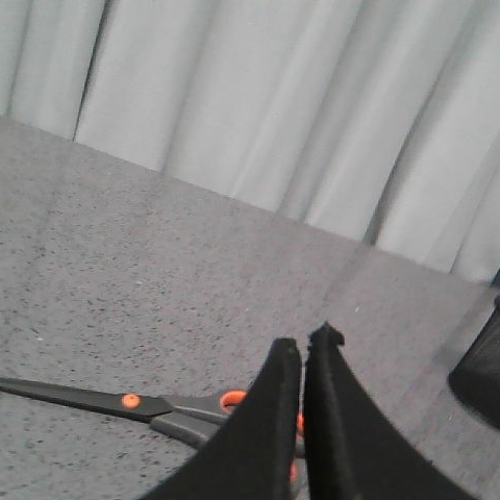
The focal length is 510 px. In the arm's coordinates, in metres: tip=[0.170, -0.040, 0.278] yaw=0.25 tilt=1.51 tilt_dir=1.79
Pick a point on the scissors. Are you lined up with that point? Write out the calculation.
Scissors: pixel (191, 421)
Spot straight below the gripper: below the picture
Gap right in the picture ≈ 0.002 m
Gap up in the picture ≈ 0.143 m
Picture right, in the arm's axes = (cos(yaw), sin(yaw)) = (cos(0.25), sin(0.25)) = (0.969, 0.247)
Picture up, in the arm's axes = (-sin(yaw), cos(yaw)) = (-0.247, 0.969)
Move = gap right × picture right + gap up × picture up = 0.002 × (0.969, 0.247) + 0.143 × (-0.247, 0.969) = (-0.033, 0.139) m
Target = tip + move = (0.170, -0.040) + (-0.033, 0.139) = (0.137, 0.099) m
Distance to move = √((-0.033)² + 0.139²) = 0.143 m
Lined up (within 0.02 m)? 0.143 ≥ 0.02, so no
